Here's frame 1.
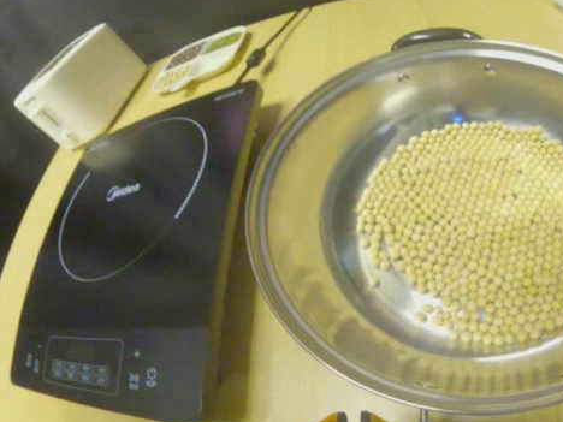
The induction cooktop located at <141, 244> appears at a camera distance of 0.301 m.
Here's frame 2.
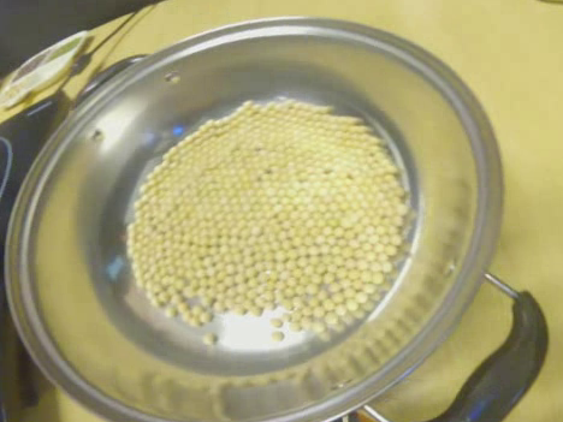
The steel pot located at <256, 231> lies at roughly 0.232 m from the camera.
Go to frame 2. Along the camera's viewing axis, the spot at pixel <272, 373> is 0.177 m out.
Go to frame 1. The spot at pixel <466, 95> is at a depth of 0.278 m.
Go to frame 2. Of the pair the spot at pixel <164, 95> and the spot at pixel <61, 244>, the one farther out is the spot at pixel <164, 95>.
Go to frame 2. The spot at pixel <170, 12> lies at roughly 0.515 m from the camera.
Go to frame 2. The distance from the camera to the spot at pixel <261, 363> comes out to 0.185 m.
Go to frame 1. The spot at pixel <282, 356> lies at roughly 0.249 m from the camera.
